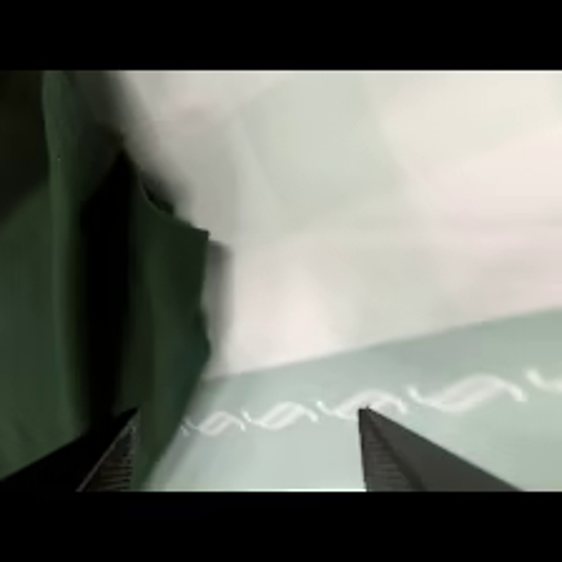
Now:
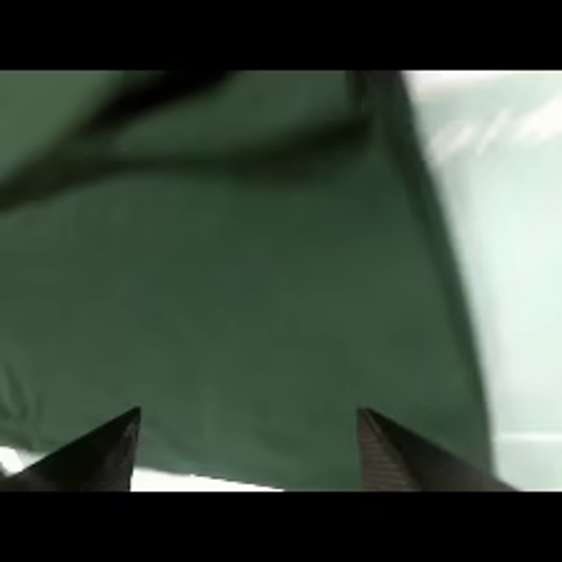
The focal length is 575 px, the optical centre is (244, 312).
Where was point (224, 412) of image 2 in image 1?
out of view
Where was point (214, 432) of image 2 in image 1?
out of view
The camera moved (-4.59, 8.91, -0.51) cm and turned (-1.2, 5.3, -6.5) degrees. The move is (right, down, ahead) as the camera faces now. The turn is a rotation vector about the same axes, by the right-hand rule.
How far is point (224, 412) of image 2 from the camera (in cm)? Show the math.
Match in image 1: out of view, so can't triangulate
Depth ≈ 31.4 cm
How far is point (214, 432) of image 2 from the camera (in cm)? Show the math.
Match in image 1: out of view, so can't triangulate
Depth ≈ 32.4 cm
